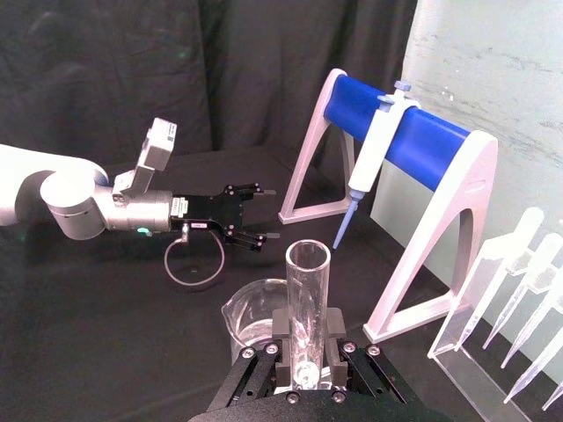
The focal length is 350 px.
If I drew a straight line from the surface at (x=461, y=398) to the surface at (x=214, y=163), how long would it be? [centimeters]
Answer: My estimate is 66.9 cm.
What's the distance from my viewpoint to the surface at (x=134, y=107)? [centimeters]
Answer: About 76.2 cm from the camera.
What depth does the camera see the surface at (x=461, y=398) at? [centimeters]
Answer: It's roughly 39.7 cm from the lens.
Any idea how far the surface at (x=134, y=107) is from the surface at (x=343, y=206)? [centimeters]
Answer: I'd say 50.5 cm.
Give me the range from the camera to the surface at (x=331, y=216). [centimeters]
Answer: Roughly 68.5 cm.
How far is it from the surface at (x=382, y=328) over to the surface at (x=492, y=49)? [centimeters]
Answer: Just about 60.3 cm.
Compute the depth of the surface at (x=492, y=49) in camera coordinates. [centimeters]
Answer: Maybe 68.1 cm.
